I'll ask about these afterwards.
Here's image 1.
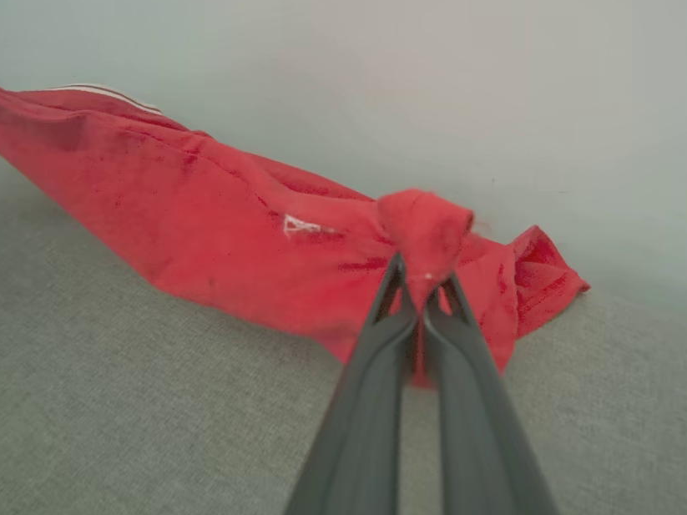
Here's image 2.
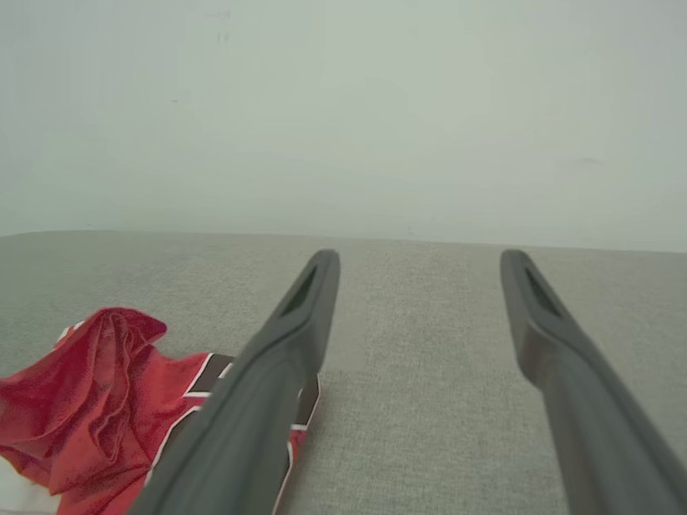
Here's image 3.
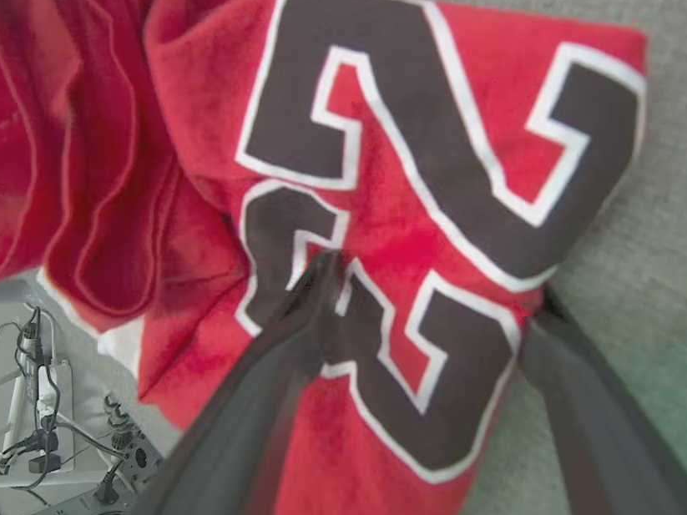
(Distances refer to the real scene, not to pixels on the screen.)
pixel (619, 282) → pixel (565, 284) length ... 1.1 centimeters
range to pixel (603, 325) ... 7.7 centimeters
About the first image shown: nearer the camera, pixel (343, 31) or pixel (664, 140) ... pixel (664, 140)
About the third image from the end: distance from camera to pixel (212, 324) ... 25.1 centimeters
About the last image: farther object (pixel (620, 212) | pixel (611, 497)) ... pixel (620, 212)
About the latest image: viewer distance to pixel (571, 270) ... 8.0 centimeters
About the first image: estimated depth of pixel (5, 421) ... 21.7 centimeters
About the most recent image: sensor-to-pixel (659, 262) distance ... 7.0 centimeters
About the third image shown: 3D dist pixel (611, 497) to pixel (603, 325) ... 3.6 centimeters
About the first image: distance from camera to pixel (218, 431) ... 20.5 centimeters
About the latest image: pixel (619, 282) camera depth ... 7.5 centimeters
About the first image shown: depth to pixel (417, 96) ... 37.4 centimeters
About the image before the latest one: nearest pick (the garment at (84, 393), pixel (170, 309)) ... the garment at (84, 393)
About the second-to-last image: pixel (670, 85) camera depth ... 45.9 centimeters
